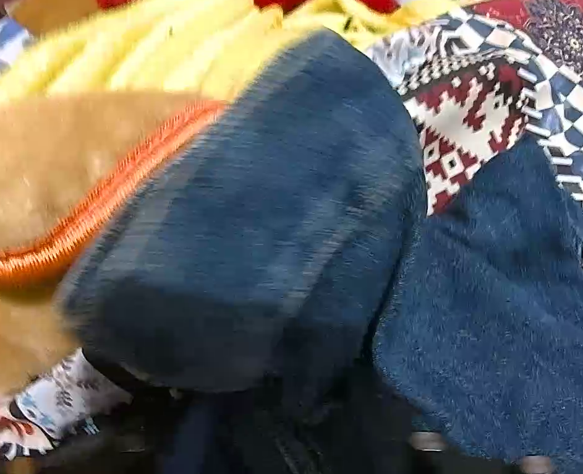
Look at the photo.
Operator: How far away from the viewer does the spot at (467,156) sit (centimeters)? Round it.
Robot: 16
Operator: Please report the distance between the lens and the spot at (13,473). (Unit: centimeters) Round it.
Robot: 5
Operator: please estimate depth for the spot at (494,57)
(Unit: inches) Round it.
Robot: 6
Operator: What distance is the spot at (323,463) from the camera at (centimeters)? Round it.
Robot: 10
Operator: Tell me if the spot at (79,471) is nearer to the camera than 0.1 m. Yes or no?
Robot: Yes.
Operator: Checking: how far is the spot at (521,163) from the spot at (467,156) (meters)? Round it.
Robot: 0.03
